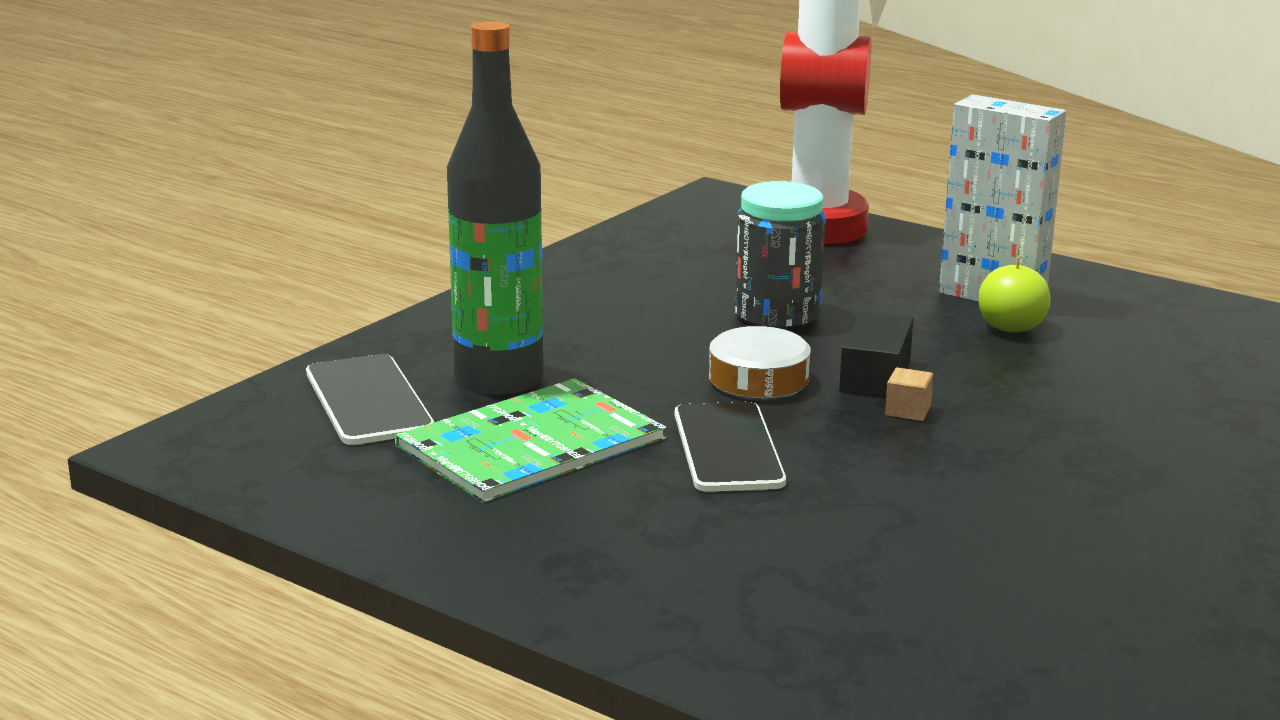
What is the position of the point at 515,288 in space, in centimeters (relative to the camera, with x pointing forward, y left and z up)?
(145.6, 10.1, 5.8)

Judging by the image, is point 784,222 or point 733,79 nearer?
point 784,222

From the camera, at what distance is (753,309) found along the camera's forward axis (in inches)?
63.71

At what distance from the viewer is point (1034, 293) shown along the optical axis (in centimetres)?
159.0

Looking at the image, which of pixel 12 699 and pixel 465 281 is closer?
pixel 465 281

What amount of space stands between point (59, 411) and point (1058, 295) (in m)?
1.87

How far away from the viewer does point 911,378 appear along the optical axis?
4.756 ft

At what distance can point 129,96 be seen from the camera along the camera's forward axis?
4.79 metres

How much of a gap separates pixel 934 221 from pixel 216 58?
91.81 inches

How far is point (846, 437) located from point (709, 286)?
1.129ft

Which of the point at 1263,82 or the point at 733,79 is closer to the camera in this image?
the point at 1263,82

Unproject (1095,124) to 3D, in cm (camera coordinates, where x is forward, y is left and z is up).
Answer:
(461.9, -117.6, 60.8)

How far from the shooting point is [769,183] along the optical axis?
64.29 inches

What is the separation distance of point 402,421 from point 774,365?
306 millimetres

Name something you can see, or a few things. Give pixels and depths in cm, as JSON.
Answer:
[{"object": "cube", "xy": [909, 394], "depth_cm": 144.2}, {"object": "phone", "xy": [367, 398], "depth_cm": 146.0}]

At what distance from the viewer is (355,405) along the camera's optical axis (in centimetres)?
144.8

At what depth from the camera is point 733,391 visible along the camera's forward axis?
1483 millimetres

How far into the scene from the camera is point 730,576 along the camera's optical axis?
4.002 feet
